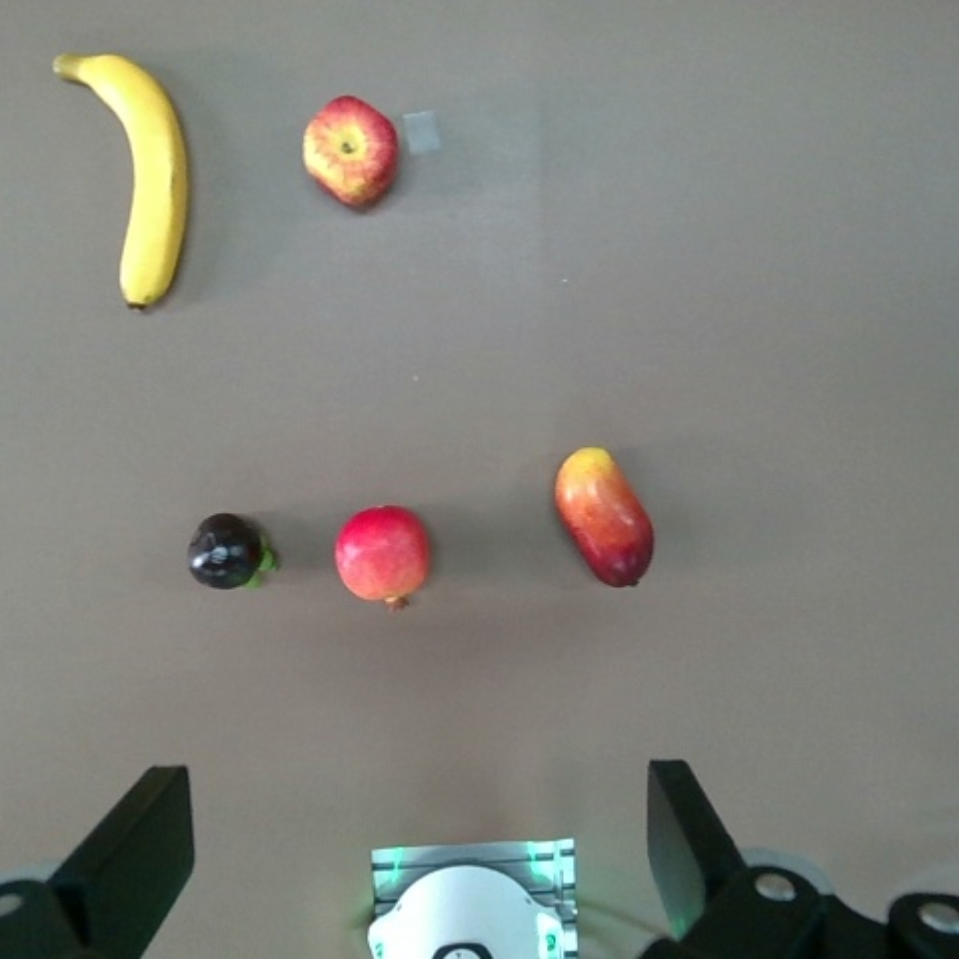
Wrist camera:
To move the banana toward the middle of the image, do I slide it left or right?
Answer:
Right.
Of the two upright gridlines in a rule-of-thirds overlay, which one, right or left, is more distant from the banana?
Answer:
Right.
